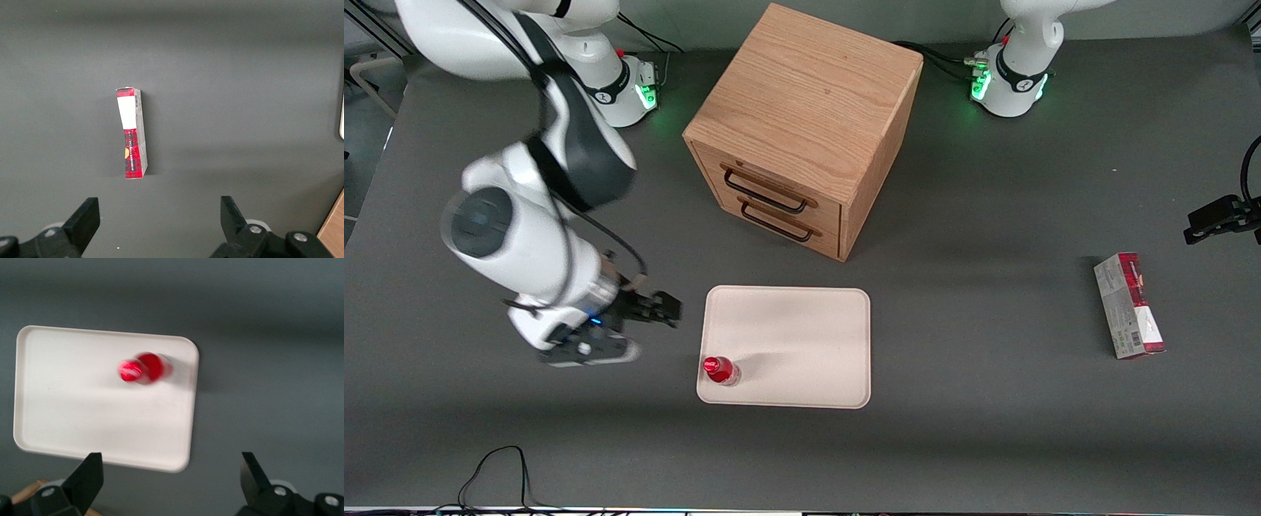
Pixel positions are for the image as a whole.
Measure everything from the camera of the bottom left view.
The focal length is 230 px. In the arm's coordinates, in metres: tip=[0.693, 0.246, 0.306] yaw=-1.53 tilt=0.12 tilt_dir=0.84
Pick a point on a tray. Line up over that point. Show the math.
Tray: at (77, 407)
Spot straight below the gripper: (193, 396)
Error right in the image ≈ -0.242 m
Error up in the image ≈ -0.021 m
Image right, in the arm's axes = (cos(yaw), sin(yaw)) = (cos(-1.53), sin(-1.53)) = (0.041, -0.999)
Image up, in the arm's axes = (-sin(yaw), cos(yaw)) = (0.999, 0.041)
Move = error right * image right + error up * image up = -0.242 * (0.041, -0.999) + (-0.021) * (0.999, 0.041) = (-0.031, 0.241) m
Goal = tip + move = (0.693, 0.246) + (-0.031, 0.241) = (0.662, 0.487) m
Distance to move = sqrt((-0.031)^2 + 0.241^2) = 0.243 m
Lined up to begin with (within 0.02 m)? 0.243 >= 0.02, so no
